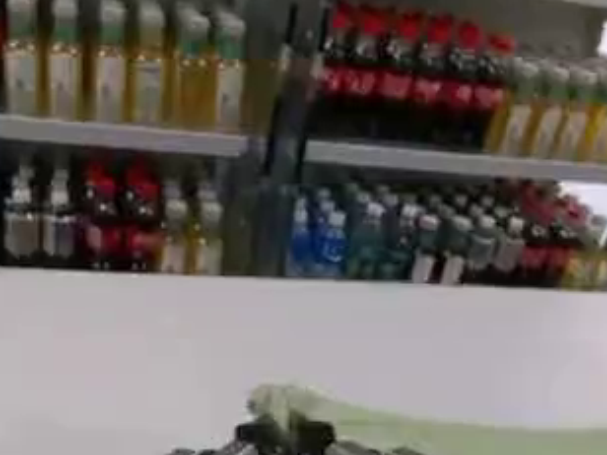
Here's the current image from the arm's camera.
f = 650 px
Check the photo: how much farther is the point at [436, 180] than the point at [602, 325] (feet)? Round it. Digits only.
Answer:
4
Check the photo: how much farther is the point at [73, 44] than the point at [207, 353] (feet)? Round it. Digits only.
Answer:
2
